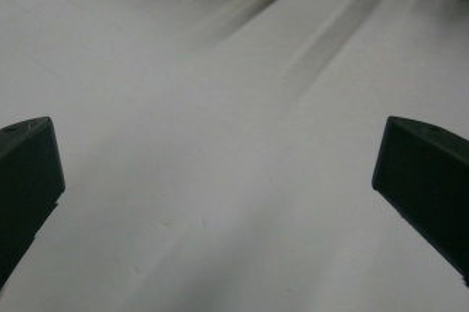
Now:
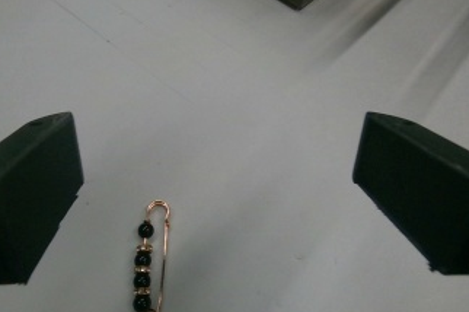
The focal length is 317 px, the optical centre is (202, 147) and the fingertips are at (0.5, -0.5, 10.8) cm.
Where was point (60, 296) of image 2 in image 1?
out of view
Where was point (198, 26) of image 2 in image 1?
[89, 13]
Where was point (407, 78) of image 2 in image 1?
[296, 51]
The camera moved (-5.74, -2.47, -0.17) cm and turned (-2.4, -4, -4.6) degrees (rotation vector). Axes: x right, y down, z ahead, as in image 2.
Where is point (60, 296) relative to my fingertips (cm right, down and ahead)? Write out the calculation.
Match in image 1: out of view, so can't triangulate
Depth ≈ 13.6 cm
Right of the camera ≈ -6.2 cm
Down from the camera ≈ 6.5 cm
From the fingertips = (right, down, depth) - fingertips = (-6.2, 6.5, 13.6) - (0.5, -0.5, 10.8) = (-6.7, 7.0, 2.8) cm
Between the fingers? no
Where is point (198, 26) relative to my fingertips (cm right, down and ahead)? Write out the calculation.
Match in image 1: (89, 13)
Lens distortion: small
Corrected for the turn = (89, 13) rotated by (2.4, 4, 4.6) degrees = (123, -8)
Parallax in x = 123 - 198 = -75 px
Pixels from centre = 123 - 202 = -79 px
Depth = (focal length × move right - pixels from centre × move ahead) / parallax = (317 × (-5.74) - (-79) × (-0.17)) / (-75) = (-1819.58 - 13.43) / (-75) = -1833.01 / (-75) = 24.4 cm
Right of the camera = (x - centre x) × depth / focal length = (198 - 202) × 24.4 / 317 = -0.3 cm
Down from the camera = (y - centre y) × depth / focal length = (26 - 147) × 24.4 / 317 = -9.3 cm
From the fingertips = (right, down, depth) - fingertips = (-0.3, -9.3, 24.4) - (0.5, -0.5, 10.8) = (-0.8, -8.8, 13.6) cm
Between the fingers? no
